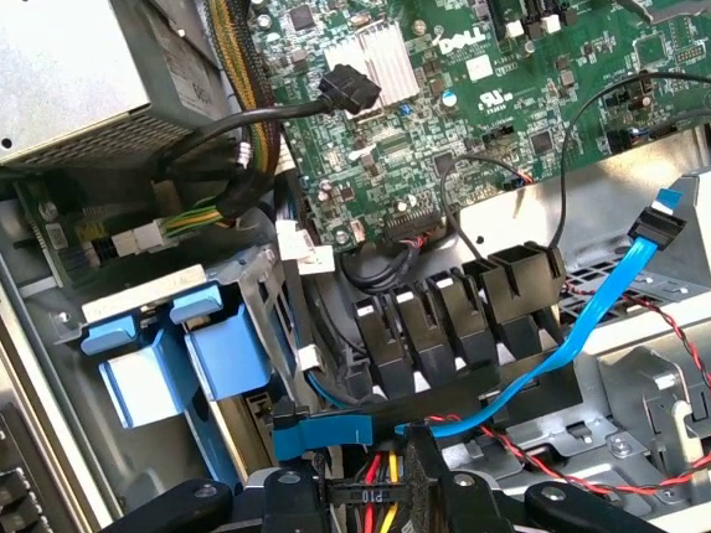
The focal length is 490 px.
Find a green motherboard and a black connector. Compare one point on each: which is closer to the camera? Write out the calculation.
Green motherboard: pixel (496, 92), depth ≈ 28.6 cm
Black connector: pixel (354, 93), depth ≈ 21.8 cm
Depths: 21.8 < 28.6
Answer: black connector
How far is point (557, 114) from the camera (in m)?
0.288
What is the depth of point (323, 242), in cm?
30.0
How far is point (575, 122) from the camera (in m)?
0.289
